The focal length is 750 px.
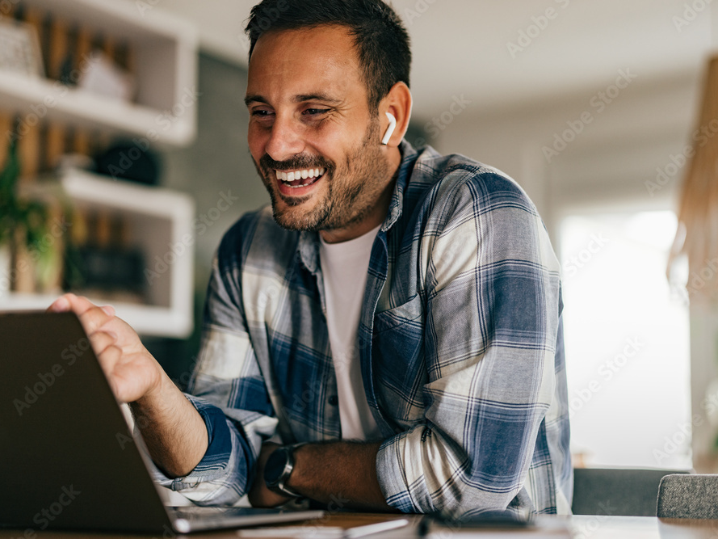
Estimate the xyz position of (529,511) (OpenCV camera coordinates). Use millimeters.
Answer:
(242, 343, 1068)

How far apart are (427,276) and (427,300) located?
0.03 meters

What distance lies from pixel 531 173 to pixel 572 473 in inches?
154

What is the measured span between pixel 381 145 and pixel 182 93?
1.94 metres

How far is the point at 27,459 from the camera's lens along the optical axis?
68 centimetres

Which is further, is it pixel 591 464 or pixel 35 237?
pixel 591 464

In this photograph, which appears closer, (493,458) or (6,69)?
(493,458)

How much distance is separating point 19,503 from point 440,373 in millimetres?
541

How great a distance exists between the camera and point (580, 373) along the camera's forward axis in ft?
15.2

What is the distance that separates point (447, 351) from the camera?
102cm

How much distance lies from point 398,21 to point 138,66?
2.07 m

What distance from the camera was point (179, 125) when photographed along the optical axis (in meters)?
2.99

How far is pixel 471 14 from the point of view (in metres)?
3.50

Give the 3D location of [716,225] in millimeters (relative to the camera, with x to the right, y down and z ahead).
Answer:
(1263, -157, 2648)

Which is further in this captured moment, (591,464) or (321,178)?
(591,464)

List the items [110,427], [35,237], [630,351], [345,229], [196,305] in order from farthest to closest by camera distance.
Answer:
[630,351] → [196,305] → [35,237] → [345,229] → [110,427]

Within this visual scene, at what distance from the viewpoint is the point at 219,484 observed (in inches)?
45.7

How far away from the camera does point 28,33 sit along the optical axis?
2.66 metres

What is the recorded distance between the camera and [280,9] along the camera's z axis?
4.15ft

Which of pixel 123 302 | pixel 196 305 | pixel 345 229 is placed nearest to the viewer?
pixel 345 229

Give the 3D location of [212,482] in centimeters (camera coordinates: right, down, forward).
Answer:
(-22, 33, 116)

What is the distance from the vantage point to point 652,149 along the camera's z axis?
4414 mm

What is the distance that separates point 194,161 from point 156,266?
700 mm
